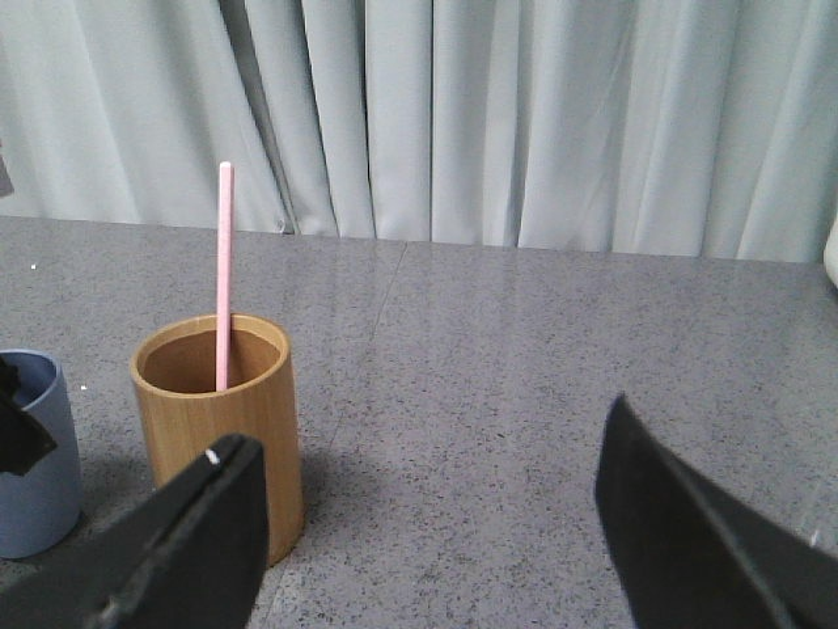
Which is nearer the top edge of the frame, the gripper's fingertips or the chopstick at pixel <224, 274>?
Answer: The chopstick at pixel <224, 274> is nearer the top of the frame than the gripper's fingertips.
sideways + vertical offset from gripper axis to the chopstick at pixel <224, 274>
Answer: The sideways and vertical offset from the gripper's axis to the chopstick at pixel <224, 274> is 11.2 centimetres to the left and 4.3 centimetres down.
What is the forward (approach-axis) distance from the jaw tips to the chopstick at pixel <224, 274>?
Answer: Roughly 24.6 centimetres ahead of the tips.
